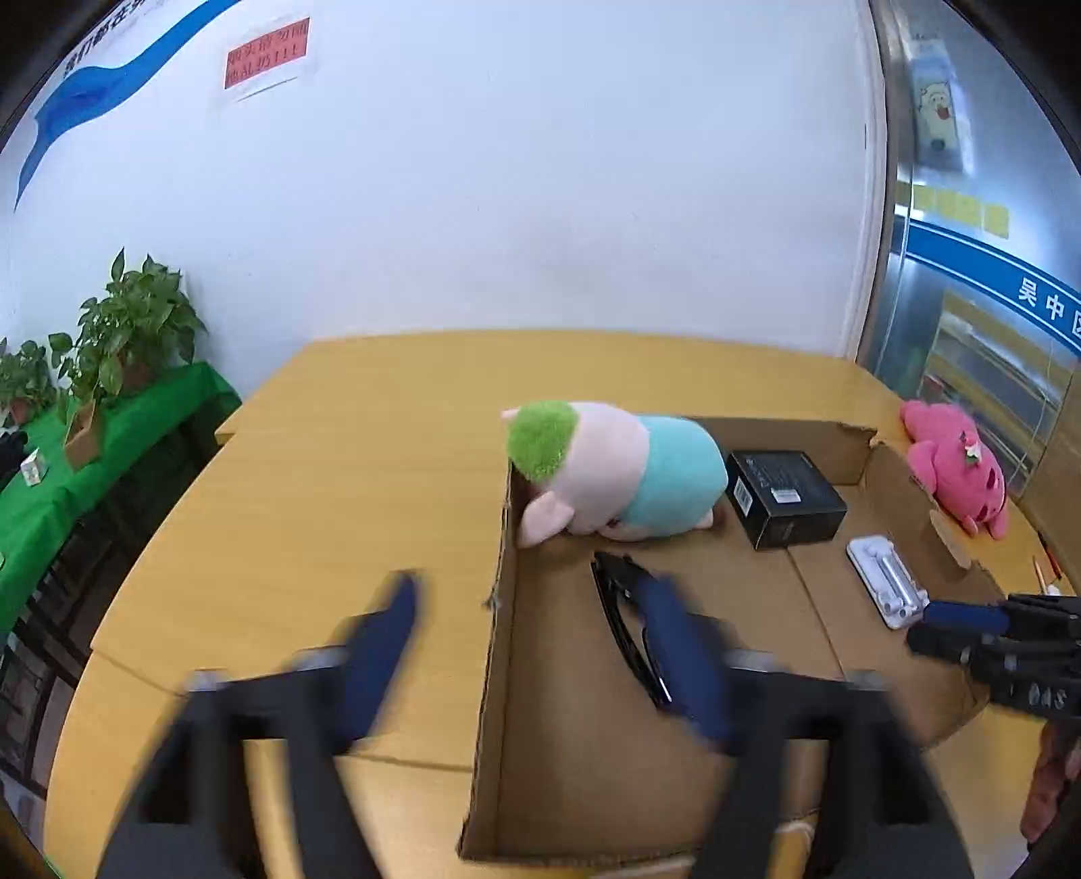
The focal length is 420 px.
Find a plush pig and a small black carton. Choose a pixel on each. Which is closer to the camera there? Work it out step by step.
Plush pig: at (609, 471), depth ≈ 28.7 cm
Small black carton: at (782, 499), depth ≈ 32.2 cm
Depths: 28.7 < 32.2
Answer: plush pig
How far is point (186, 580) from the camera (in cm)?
28.4
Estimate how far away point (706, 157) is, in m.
0.61
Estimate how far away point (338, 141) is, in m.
0.57
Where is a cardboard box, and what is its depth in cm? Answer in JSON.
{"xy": [580, 770], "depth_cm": 19.4}
